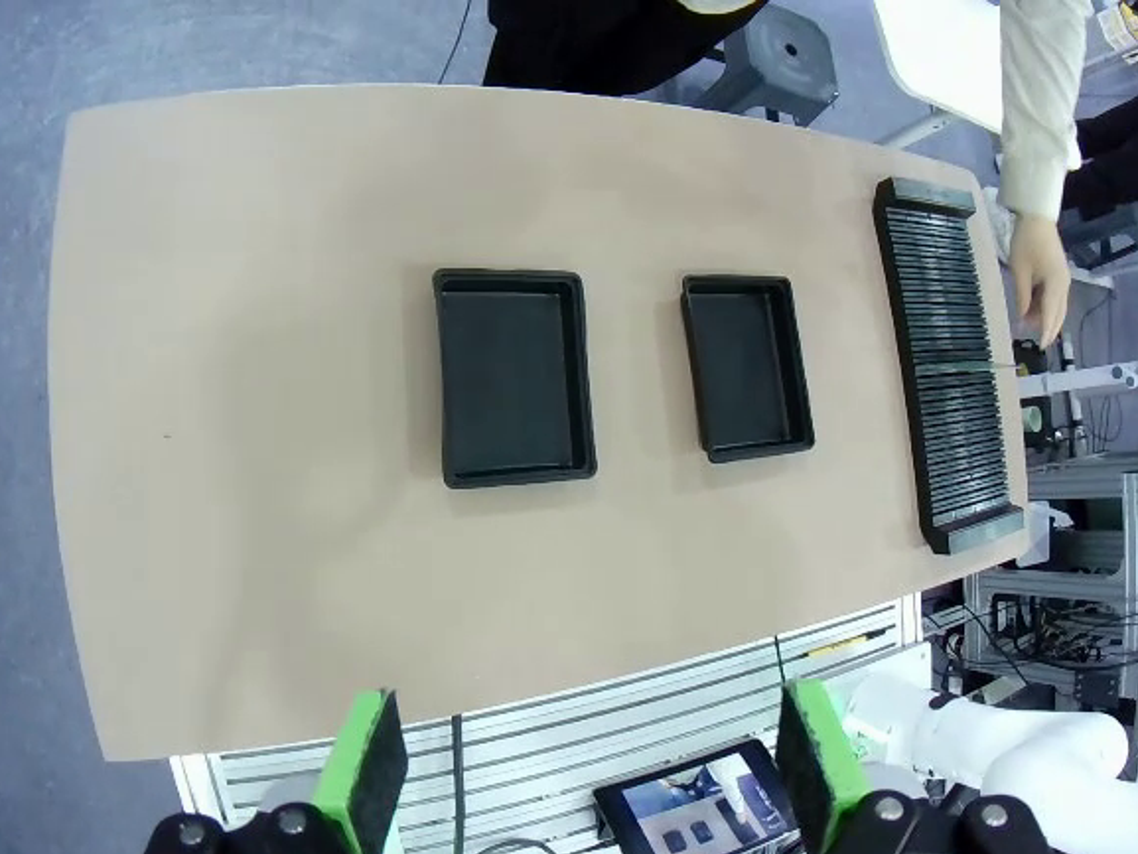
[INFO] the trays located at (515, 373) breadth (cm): 13
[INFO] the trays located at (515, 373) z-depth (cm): 64
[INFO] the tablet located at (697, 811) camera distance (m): 0.79
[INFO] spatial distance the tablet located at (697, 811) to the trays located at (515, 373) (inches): 22
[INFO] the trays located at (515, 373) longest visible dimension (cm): 19
